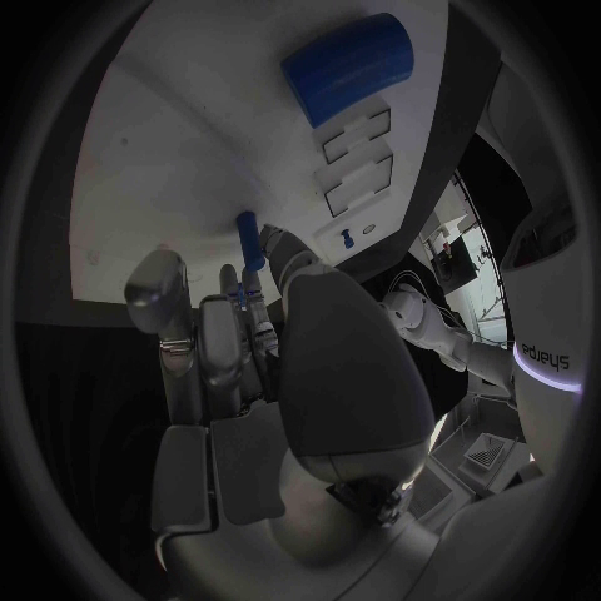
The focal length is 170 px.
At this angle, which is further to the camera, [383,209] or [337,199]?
[383,209]

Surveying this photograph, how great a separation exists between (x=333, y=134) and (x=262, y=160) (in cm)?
5.0

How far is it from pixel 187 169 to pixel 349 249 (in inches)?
11.03

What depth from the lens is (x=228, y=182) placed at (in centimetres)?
9.3

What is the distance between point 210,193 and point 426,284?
1570 mm

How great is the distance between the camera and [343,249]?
29.0 centimetres

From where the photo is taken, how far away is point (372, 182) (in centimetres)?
13.1

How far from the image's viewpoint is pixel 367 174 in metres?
0.122

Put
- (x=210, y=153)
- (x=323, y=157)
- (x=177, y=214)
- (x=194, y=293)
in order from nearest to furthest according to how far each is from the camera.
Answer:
1. (x=210, y=153)
2. (x=177, y=214)
3. (x=323, y=157)
4. (x=194, y=293)

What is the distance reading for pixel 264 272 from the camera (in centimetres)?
25.8

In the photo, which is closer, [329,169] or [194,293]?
[329,169]

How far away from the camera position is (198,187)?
3.36 inches

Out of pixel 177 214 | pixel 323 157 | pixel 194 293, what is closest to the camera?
pixel 177 214

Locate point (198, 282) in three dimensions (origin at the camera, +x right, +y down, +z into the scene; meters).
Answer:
(-0.119, -0.018, 0.186)

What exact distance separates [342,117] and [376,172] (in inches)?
2.08

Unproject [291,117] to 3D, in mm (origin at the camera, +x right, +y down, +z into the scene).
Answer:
(-3, -89, 79)

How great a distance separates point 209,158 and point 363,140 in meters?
0.104

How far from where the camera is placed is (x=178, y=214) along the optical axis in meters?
0.094

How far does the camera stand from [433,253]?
1.326 meters

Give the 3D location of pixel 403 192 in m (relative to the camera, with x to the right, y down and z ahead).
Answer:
(0.151, -0.122, 0.191)

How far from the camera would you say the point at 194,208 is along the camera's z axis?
97 mm

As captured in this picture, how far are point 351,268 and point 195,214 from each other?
0.396 m
